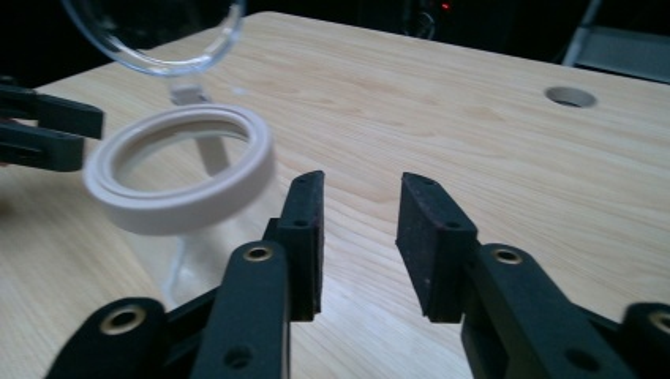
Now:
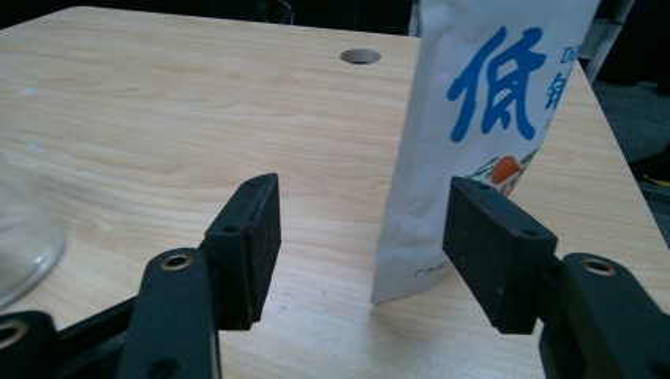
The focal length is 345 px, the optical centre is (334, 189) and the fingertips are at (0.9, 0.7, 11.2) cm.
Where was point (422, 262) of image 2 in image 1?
out of view
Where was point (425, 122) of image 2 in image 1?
out of view
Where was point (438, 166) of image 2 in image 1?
out of view
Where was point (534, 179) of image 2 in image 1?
out of view
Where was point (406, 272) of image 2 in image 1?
out of view
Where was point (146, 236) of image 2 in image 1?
[368, 272]
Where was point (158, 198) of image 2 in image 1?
[374, 230]
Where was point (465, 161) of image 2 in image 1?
out of view
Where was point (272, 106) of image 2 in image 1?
[478, 144]
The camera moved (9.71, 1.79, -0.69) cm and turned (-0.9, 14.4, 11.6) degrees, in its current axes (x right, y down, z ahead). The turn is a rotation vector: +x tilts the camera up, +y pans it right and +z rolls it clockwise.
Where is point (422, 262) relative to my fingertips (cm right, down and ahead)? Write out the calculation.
Match in image 1: out of view, so can't triangulate
Depth by eye ≈ 16.3 cm
Right of the camera = (x − centre x) × depth ÷ focal length = (422 − 334) × 16.3 ÷ 345 = 4.2 cm
Down from the camera = (y − centre y) × depth ÷ focal length = (262 − 189) × 16.3 ÷ 345 = 3.4 cm
Offset = (right, down, depth) − fingertips = (4.2, 3.4, 16.3) − (0.9, 0.7, 11.2) = (3.3, 2.7, 5.1) cm
If I closed now, would that point be between the fingertips? no
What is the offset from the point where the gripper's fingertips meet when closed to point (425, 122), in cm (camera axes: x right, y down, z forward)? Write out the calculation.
Match in image 1: out of view, so can't triangulate
Depth by eye ≈ 11.9 cm
Right of the camera = (x − centre x) × depth ÷ focal length = (425 − 334) × 11.9 ÷ 345 = 3.1 cm
Down from the camera = (y − centre y) × depth ÷ focal length = (122 − 189) × 11.9 ÷ 345 = -2.3 cm
Offset = (right, down, depth) − fingertips = (3.1, -2.3, 11.9) − (0.9, 0.7, 11.2) = (2.2, -3.0, 0.7) cm
If I closed now, would that point be between the fingertips? no
